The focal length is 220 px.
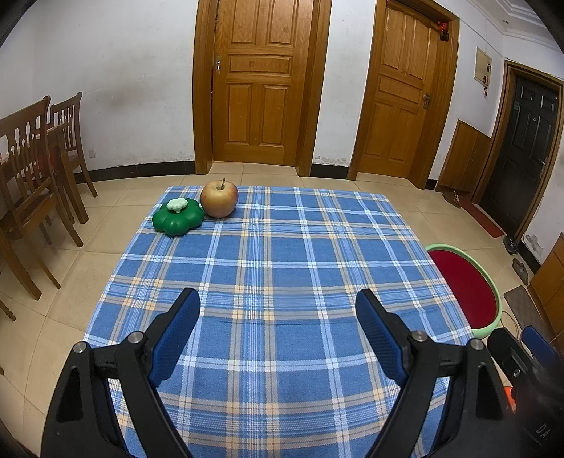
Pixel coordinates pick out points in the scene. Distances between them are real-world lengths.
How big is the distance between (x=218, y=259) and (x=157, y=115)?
5.613 feet

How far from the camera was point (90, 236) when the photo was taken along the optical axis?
1.061 m

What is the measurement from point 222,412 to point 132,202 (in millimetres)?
1674

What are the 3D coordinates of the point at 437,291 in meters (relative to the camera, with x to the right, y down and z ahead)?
(0.257, 0.103, 0.294)

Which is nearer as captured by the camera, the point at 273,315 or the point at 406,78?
the point at 273,315

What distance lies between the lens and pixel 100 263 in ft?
3.043

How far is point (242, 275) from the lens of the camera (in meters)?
0.299

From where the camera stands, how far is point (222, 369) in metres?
0.191

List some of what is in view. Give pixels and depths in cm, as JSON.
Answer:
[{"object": "apple", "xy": [219, 199], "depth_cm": 36.8}, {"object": "desk", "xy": [282, 266], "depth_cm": 32.0}, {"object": "green lobed toy", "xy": [178, 216], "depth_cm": 34.9}]

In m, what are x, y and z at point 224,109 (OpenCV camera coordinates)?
(-0.505, -1.055, 1.731)

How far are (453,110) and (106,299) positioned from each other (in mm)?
2695

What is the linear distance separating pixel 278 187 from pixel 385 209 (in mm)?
257

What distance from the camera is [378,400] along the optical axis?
16.7cm

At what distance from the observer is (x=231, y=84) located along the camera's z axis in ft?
5.209

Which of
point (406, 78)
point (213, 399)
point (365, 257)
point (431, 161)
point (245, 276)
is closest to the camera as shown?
point (213, 399)

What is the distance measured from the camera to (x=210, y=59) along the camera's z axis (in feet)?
4.407

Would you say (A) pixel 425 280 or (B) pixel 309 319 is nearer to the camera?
(B) pixel 309 319

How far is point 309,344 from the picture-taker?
225 mm
